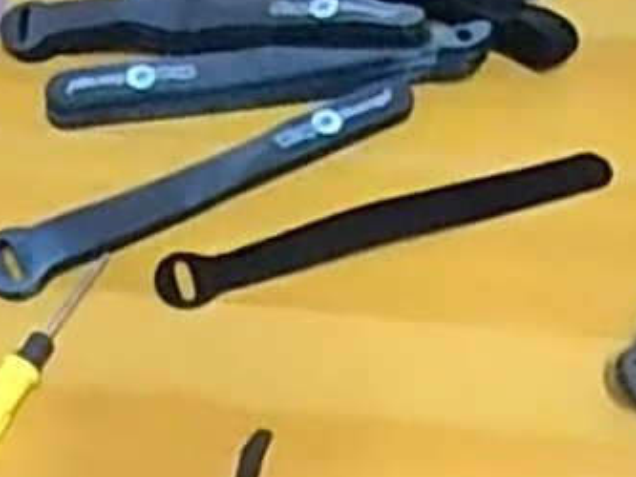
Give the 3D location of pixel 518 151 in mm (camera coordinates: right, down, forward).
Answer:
(87, -38, 566)

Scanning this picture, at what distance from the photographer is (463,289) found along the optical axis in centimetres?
53.3

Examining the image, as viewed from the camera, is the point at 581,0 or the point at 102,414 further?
the point at 581,0

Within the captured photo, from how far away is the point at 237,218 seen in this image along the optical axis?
21.42 inches

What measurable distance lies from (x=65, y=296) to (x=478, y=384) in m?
0.168

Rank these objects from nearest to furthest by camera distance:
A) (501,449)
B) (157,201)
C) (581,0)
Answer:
(501,449), (157,201), (581,0)

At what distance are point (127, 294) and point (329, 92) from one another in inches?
5.18

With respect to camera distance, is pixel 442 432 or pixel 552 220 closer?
pixel 442 432

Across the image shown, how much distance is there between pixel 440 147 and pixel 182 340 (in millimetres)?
143

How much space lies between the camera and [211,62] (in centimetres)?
58.2

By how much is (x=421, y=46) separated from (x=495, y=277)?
0.375ft

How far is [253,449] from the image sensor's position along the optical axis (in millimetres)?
487

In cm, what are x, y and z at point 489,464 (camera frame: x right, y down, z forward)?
(6.3, 8.3, 48.2)

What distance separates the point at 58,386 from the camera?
50.0 centimetres

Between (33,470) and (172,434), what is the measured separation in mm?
54

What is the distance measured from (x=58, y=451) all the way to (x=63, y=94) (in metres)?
0.169

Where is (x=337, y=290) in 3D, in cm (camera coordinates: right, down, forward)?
(0.8, 2.1, 53.1)

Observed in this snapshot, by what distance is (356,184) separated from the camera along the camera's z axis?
55.5 cm

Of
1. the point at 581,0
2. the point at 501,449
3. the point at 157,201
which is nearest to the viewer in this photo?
the point at 501,449

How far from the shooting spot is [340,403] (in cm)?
50.0

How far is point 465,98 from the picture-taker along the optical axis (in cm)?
58.0

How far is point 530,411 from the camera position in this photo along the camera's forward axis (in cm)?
49.6

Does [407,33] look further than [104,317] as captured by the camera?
Yes
